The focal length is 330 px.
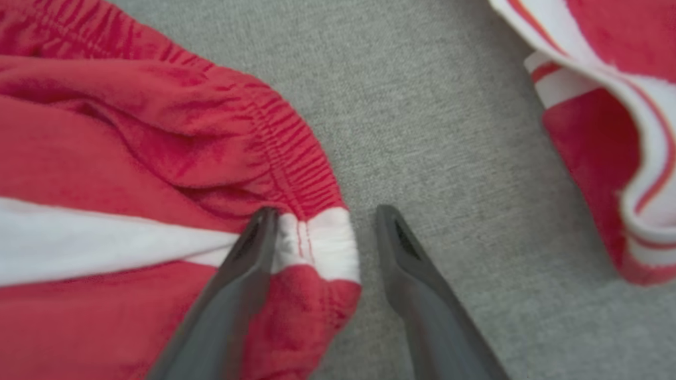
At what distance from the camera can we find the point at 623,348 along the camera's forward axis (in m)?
0.087

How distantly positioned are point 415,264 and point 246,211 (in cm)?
5.0

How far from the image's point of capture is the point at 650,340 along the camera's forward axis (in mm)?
87

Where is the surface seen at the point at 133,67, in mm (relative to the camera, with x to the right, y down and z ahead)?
(-61, -36, 92)

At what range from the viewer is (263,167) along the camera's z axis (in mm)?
96

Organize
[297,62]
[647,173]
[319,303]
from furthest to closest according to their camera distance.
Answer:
[297,62] → [319,303] → [647,173]

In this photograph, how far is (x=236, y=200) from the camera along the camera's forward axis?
0.319 ft

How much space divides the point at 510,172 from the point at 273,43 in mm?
85

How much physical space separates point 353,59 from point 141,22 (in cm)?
8.0

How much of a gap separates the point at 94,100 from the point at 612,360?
0.159 meters

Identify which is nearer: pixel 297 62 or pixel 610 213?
pixel 610 213

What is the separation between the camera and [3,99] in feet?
0.282

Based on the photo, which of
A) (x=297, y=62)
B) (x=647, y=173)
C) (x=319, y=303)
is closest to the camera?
(x=647, y=173)

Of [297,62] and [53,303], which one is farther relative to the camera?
[297,62]

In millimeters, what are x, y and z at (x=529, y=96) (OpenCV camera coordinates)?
(59, -29, 105)

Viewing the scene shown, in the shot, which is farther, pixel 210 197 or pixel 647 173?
pixel 210 197

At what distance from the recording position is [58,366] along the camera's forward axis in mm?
79

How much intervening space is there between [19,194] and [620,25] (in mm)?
173

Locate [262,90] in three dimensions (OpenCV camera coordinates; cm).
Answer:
(-2.3, -3.0, 9.9)

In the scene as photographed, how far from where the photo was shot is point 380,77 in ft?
0.351

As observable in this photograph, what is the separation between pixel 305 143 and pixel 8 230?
86mm

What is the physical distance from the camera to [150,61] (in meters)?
0.096

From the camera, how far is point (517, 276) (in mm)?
90
